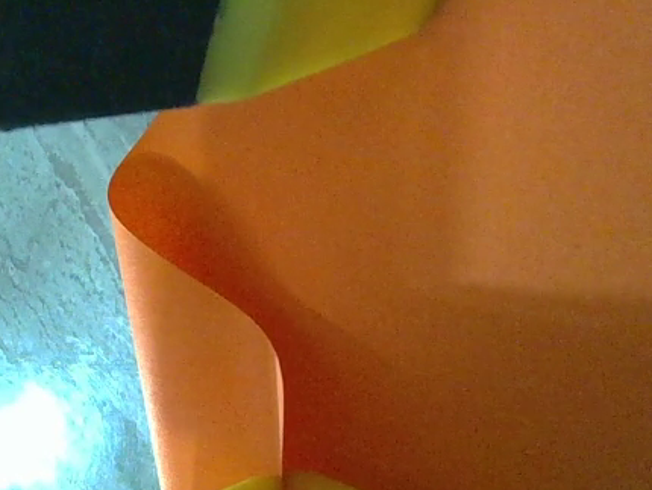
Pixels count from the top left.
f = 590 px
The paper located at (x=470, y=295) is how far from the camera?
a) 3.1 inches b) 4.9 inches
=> a
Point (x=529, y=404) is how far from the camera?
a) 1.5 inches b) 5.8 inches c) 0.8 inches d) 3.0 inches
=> d
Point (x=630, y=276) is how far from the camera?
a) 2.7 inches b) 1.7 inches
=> a
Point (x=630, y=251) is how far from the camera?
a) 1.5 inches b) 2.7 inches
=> b
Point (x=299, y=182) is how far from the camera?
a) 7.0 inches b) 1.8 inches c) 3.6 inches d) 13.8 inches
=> c
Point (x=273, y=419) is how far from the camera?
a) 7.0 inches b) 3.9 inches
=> b
